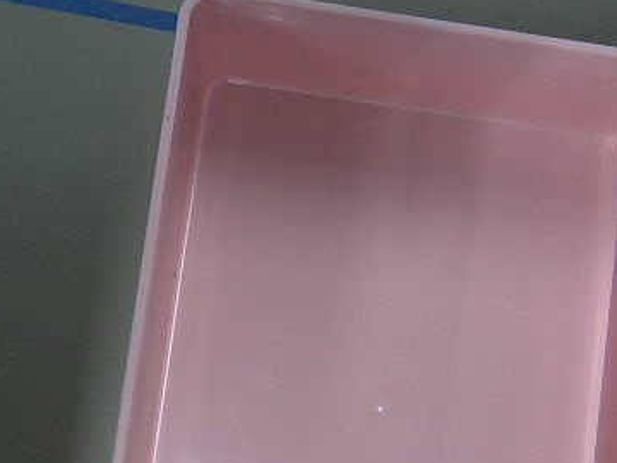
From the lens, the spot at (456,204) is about 41.2 centimetres away.
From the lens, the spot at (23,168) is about 38.9 centimetres away.
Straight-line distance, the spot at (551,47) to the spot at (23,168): 25.2 centimetres.
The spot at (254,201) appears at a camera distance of 39.9 centimetres.
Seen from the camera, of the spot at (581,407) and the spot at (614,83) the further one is the spot at (581,407).
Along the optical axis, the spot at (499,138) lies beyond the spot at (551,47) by 9.3 centimetres.
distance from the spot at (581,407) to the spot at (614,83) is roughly 16.5 centimetres
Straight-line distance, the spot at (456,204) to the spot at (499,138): 4.2 centimetres.
